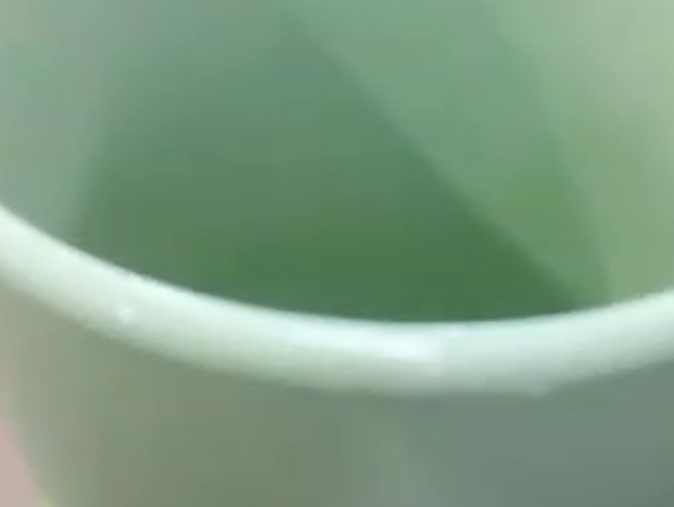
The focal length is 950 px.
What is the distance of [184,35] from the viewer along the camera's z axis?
10.7 cm

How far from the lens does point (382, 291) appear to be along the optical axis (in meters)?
0.14

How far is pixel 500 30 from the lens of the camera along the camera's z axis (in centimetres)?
10.9

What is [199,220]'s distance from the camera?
123mm

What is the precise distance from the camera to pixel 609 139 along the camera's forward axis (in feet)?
0.35

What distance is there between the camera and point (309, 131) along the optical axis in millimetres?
121

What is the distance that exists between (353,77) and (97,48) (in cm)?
3.3

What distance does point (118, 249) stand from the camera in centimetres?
11.4

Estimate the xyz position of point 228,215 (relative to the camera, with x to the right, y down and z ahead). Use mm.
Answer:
(-14, -5, 124)

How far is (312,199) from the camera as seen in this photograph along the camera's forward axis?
12.7 centimetres

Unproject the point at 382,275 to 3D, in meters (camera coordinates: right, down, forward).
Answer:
(0.007, 0.003, 0.136)

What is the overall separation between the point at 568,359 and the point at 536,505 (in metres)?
0.01

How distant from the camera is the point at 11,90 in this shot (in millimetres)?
89

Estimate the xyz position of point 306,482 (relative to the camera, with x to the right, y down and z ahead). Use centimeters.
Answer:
(-0.2, 1.4, 5.8)
